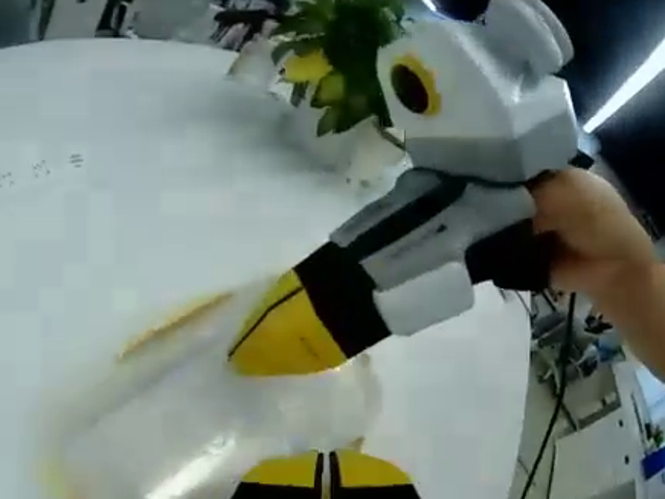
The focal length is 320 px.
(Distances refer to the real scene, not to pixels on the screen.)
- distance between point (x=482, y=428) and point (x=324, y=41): 531 mm
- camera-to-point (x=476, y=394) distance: 351 mm
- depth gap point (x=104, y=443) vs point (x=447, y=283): 37 mm
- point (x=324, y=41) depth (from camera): 369 mm
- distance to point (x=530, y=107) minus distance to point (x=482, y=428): -233 mm
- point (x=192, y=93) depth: 497 mm
